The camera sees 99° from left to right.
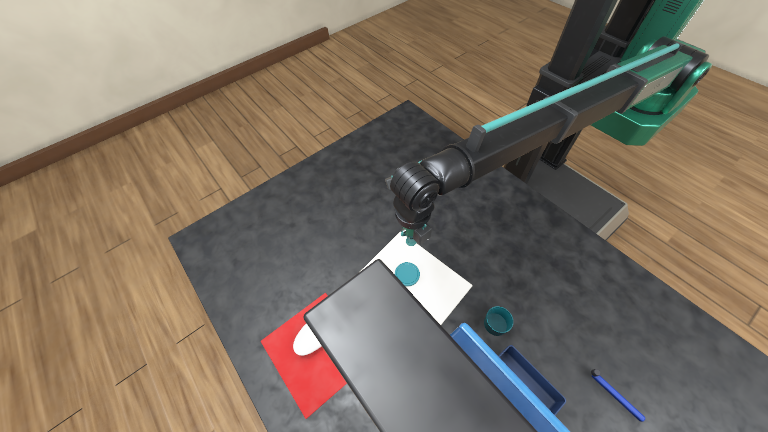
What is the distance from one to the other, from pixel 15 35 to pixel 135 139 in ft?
2.465

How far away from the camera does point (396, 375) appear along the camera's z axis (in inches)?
4.61

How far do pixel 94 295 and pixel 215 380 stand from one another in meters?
0.859

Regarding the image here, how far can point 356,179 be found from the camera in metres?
1.129

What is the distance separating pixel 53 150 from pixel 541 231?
9.873 ft

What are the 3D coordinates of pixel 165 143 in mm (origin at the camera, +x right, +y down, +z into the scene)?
(-1547, -513, 2341)

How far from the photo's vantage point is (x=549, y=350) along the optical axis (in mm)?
807

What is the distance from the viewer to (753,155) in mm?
2073

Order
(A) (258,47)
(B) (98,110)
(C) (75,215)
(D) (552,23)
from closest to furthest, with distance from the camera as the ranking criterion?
(C) (75,215)
(B) (98,110)
(A) (258,47)
(D) (552,23)

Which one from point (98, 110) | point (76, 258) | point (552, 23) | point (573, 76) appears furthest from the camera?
point (552, 23)

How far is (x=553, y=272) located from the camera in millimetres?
917

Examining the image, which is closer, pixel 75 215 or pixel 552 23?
pixel 75 215

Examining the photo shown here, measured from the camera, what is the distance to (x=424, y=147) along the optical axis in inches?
47.23

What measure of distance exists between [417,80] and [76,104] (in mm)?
2375

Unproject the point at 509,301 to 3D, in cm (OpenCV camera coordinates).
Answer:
(33.3, 22.7, 87.7)

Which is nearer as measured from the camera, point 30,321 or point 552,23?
point 30,321

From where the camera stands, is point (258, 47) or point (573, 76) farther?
point (258, 47)

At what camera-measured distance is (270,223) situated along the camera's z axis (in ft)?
3.422

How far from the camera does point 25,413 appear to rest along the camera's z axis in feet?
4.710

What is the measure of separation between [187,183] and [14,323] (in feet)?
3.484

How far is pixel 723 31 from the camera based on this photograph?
8.017 feet

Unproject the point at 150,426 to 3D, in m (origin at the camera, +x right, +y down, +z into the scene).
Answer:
(-0.982, 0.885, 1.390)

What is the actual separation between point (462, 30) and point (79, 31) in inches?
110.46
